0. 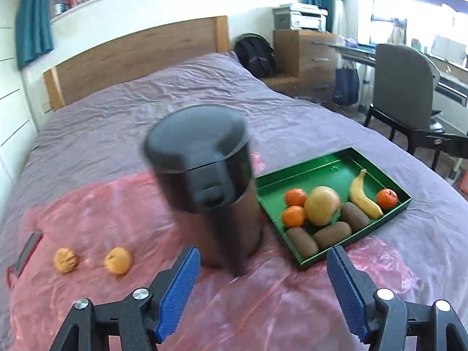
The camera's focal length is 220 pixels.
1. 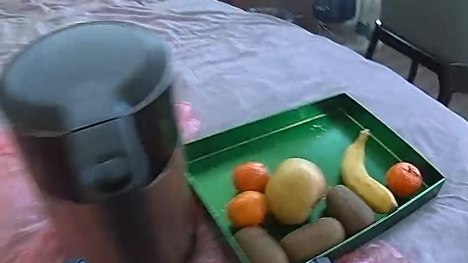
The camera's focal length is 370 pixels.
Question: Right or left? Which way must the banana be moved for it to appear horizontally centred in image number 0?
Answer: Left.

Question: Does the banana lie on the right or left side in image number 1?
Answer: Right.

